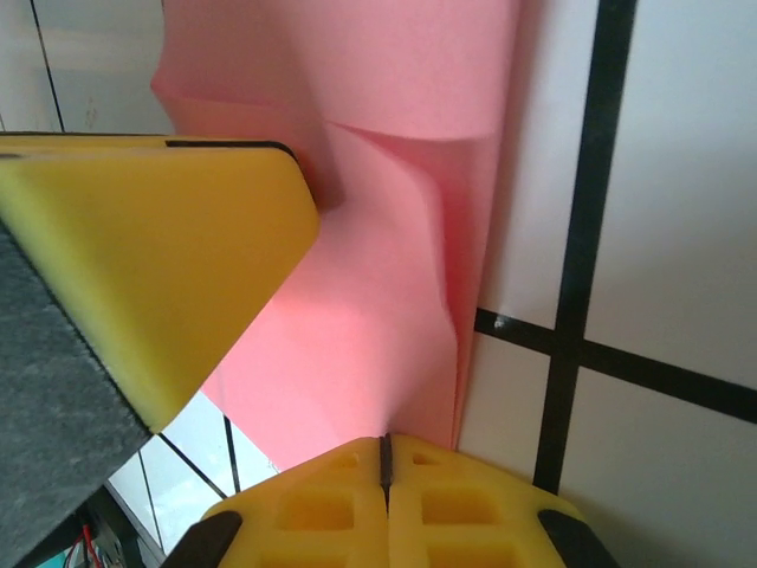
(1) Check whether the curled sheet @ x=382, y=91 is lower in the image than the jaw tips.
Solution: No.
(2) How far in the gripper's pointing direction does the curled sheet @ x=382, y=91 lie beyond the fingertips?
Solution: 10 mm.
